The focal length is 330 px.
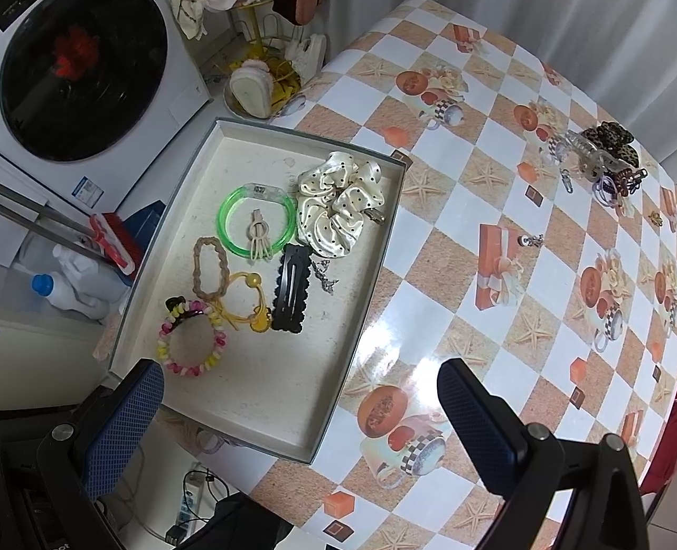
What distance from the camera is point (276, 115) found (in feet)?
1.187

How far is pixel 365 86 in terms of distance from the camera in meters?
0.368

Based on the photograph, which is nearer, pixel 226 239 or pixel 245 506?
pixel 226 239

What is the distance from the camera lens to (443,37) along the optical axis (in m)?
0.408

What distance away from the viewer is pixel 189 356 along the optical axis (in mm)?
282

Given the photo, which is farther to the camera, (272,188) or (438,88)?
(438,88)

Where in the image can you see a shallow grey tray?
(363, 290)

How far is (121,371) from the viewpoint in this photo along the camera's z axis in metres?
0.260

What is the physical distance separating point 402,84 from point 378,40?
0.104 metres

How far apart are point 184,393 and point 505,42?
0.728 m

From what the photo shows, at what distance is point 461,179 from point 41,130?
0.872 metres

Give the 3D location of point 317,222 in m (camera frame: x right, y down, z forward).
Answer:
(-0.019, -0.048, 0.298)

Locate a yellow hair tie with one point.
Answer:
[250, 300]

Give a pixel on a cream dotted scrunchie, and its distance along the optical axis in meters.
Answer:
[339,205], 0.285 meters

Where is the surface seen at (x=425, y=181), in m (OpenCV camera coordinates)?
(0.098, -0.102, 0.341)

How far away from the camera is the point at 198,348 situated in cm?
28.4

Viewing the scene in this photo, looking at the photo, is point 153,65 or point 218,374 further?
point 153,65

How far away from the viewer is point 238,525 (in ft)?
1.248

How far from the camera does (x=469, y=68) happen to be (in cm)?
39.3

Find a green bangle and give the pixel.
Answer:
(229,226)

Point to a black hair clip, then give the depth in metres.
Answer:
(290, 287), 0.296 metres

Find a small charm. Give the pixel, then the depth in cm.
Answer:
(529, 242), 32.8 cm

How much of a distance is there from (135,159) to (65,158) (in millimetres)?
272
